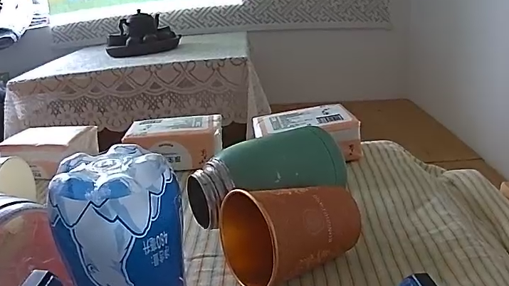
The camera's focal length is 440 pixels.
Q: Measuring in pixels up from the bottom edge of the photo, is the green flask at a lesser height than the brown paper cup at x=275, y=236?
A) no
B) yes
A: A) no
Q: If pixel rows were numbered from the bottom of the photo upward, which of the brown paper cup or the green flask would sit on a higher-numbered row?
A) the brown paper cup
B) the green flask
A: B) the green flask
